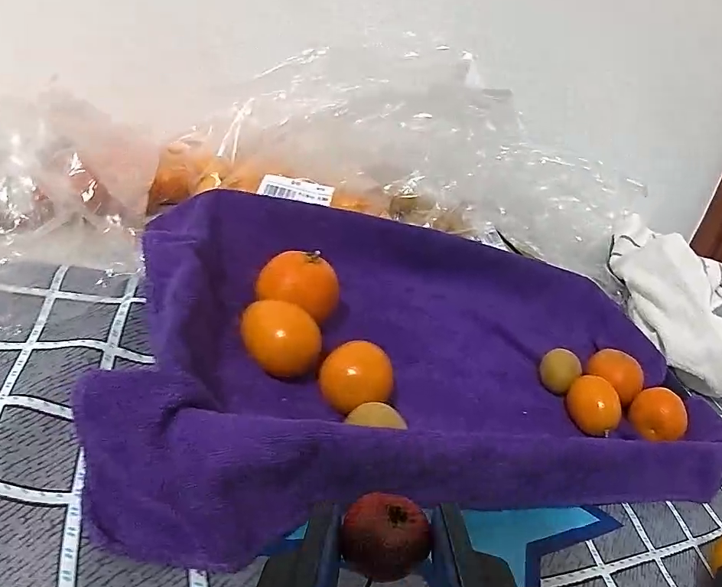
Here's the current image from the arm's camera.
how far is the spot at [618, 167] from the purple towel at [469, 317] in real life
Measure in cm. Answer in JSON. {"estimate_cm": 39.4}
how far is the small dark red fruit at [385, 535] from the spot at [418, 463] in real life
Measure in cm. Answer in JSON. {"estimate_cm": 5.5}
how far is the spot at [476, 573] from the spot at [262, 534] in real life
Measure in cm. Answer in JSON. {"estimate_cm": 8.0}
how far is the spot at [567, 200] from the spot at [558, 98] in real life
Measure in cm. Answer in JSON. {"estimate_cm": 13.2}
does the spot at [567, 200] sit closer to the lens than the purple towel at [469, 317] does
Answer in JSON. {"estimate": false}
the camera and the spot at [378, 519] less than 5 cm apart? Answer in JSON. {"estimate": false}
